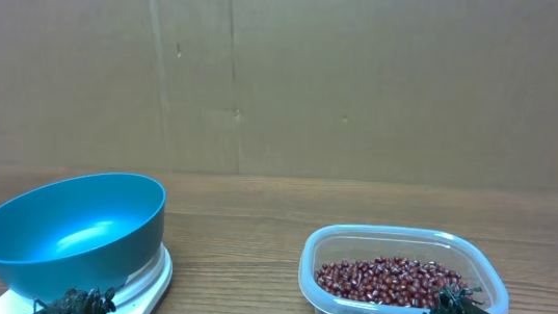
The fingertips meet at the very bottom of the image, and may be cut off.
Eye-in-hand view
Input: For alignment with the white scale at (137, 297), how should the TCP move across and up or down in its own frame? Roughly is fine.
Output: 13 cm left, 16 cm down
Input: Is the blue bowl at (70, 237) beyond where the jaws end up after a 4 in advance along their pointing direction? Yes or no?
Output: yes
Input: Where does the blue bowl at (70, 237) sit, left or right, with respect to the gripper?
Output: left
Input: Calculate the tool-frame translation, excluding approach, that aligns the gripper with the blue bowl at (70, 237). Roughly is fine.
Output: 23 cm left, 14 cm down
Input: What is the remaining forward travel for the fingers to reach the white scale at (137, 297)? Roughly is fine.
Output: 18 cm
